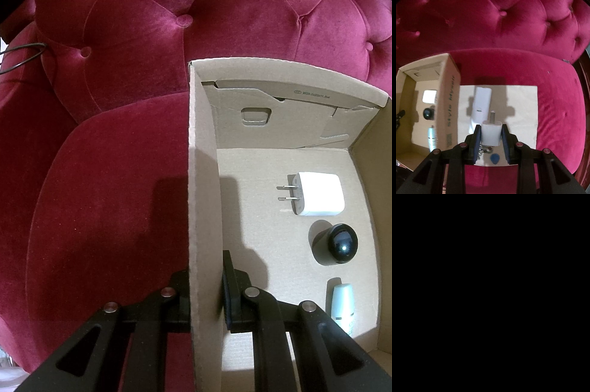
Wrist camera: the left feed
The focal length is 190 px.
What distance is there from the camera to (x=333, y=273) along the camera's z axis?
14.1 cm

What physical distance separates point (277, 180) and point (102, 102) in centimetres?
34.5

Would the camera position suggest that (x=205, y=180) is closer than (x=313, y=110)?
Yes

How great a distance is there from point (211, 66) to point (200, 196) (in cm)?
10.9

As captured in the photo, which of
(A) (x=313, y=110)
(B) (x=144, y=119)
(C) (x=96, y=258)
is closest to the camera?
(A) (x=313, y=110)

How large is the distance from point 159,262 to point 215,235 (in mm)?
103

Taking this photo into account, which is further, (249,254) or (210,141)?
(249,254)

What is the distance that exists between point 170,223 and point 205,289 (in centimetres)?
12.6

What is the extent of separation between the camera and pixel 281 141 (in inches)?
7.71

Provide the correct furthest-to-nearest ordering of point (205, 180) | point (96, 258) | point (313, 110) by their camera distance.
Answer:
1. point (96, 258)
2. point (313, 110)
3. point (205, 180)

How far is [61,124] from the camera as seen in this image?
0.980 ft

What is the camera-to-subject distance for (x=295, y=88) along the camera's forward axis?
12.8 centimetres

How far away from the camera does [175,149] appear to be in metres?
0.233

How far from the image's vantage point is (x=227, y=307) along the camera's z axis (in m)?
0.074

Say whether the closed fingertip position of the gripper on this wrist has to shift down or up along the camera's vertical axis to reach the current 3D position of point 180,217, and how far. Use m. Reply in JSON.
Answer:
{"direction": "up", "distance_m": 0.021}

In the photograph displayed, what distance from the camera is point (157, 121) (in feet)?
0.874

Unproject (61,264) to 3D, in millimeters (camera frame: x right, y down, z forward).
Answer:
(-179, 85, 186)

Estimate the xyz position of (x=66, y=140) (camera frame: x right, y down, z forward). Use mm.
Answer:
(-268, -119, 302)

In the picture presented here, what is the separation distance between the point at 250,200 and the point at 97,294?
0.649 ft

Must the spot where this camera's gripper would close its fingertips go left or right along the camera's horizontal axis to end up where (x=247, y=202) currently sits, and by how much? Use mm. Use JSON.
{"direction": "right", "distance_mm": 44}

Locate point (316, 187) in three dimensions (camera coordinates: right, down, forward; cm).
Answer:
(11.6, -1.0, 15.3)

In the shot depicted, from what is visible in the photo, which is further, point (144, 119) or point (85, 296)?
point (144, 119)

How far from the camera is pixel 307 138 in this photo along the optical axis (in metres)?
0.186

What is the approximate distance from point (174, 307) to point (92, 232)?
0.172 metres

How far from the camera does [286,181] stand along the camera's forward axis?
19.0 cm

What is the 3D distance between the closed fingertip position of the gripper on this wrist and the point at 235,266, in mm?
50

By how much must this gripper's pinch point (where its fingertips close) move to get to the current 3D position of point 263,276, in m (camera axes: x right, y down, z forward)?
(0.054, 0.032, 0.027)
